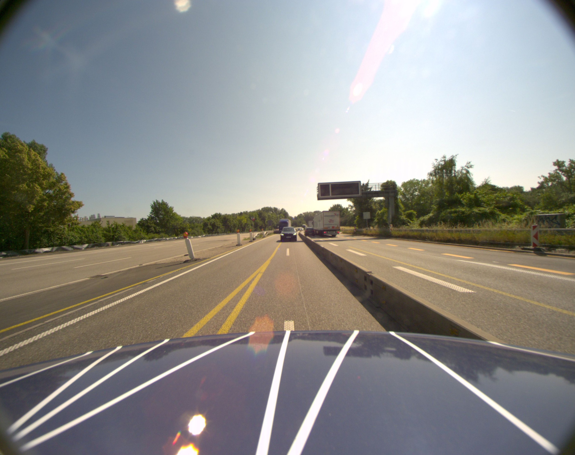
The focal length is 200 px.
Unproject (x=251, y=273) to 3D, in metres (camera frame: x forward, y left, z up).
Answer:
(7.61, 1.39, -1.64)

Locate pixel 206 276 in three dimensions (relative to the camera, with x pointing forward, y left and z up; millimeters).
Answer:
(7363, 2985, -1687)

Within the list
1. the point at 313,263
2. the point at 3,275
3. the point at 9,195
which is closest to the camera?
the point at 313,263

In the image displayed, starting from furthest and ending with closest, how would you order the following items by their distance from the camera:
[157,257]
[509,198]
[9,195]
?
1. [9,195]
2. [509,198]
3. [157,257]

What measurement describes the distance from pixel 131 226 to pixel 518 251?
163 ft

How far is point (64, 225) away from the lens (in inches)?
1004

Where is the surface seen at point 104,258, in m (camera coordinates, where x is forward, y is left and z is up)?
(16.18, 14.76, -2.30)

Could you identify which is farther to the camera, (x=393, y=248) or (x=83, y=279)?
(x=393, y=248)

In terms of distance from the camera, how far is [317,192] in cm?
2735

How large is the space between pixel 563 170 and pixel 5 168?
119 meters

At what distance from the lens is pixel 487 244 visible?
11.9 metres

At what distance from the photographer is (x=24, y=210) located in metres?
22.0

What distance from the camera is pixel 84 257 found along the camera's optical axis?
17.2 meters

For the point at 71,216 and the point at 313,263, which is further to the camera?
the point at 71,216

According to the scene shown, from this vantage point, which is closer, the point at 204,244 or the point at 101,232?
the point at 204,244

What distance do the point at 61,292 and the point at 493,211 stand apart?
2981 cm

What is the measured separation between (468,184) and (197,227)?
207 feet

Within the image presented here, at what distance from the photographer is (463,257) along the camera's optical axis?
9.54m

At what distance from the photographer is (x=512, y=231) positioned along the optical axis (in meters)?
11.1

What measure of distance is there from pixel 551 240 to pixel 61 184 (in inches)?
1621

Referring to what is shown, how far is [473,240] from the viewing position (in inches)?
514

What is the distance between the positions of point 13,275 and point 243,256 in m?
11.6

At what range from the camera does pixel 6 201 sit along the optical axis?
2074 centimetres
